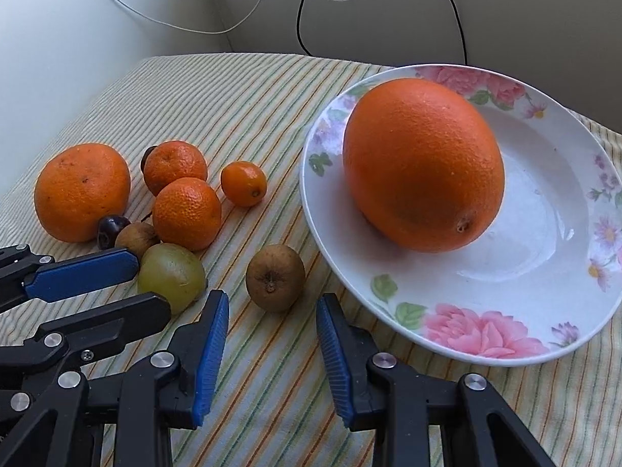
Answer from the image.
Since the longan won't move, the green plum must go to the right in the image to meet it.
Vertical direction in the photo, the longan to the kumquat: up.
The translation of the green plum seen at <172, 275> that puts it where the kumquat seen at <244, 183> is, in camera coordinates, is 3 cm to the right, 4 cm up and 3 cm forward.
